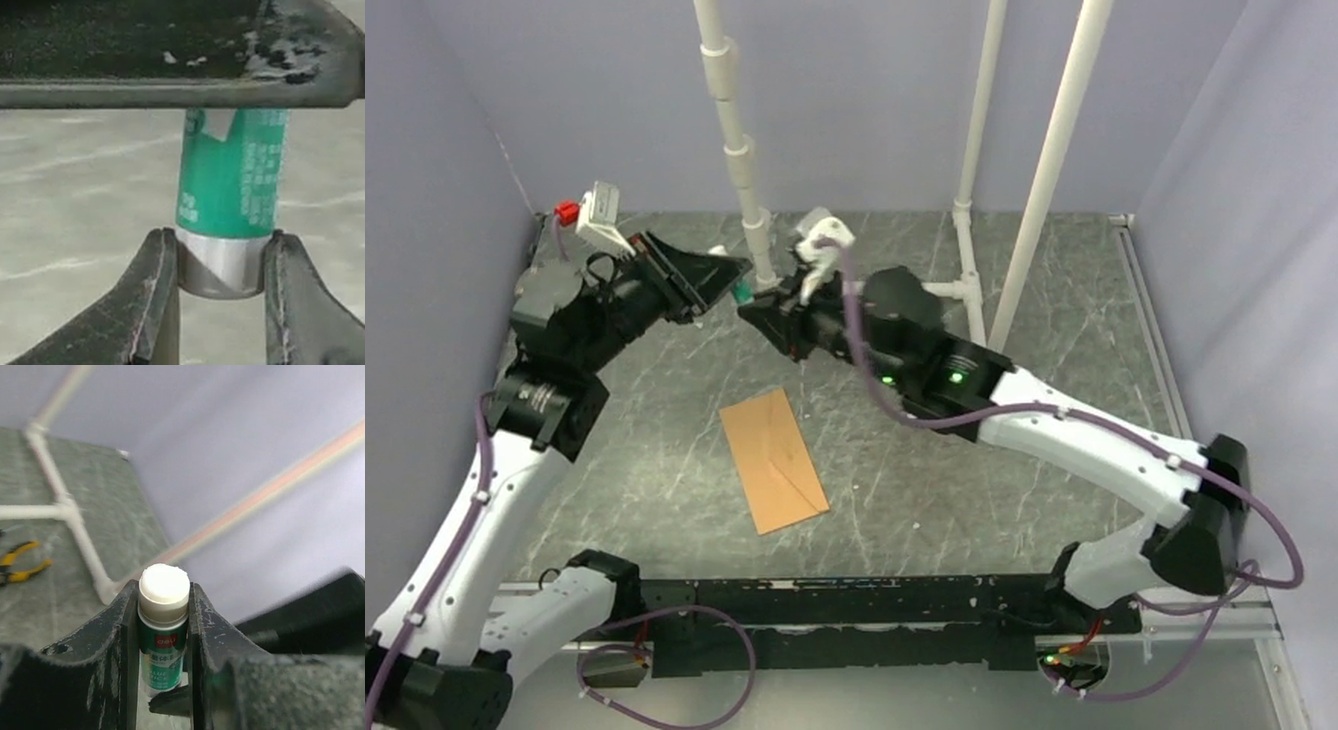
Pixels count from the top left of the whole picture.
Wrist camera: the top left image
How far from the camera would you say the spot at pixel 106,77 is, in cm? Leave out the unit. 12.8
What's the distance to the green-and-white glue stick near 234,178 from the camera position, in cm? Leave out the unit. 13.5
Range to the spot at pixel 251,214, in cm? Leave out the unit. 13.7
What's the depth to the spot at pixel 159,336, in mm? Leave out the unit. 92
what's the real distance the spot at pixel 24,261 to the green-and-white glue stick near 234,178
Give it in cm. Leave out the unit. 49.4
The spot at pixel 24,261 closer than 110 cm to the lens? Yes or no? yes
